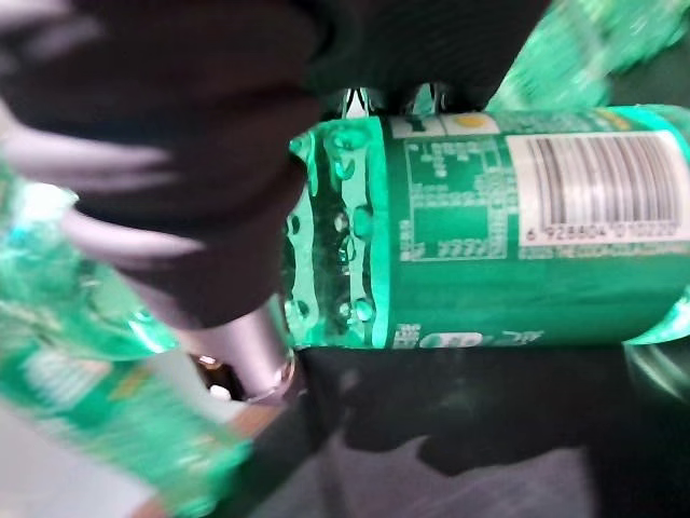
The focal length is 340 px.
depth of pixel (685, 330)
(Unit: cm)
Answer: Estimated at 10.0 cm.
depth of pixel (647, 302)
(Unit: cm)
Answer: Estimated at 8.8 cm.
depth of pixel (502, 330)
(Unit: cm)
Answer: Estimated at 9.6 cm.
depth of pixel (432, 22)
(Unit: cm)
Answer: Estimated at 5.8 cm.
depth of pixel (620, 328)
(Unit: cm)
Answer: Estimated at 9.6 cm.
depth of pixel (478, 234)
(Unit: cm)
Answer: Estimated at 7.9 cm.
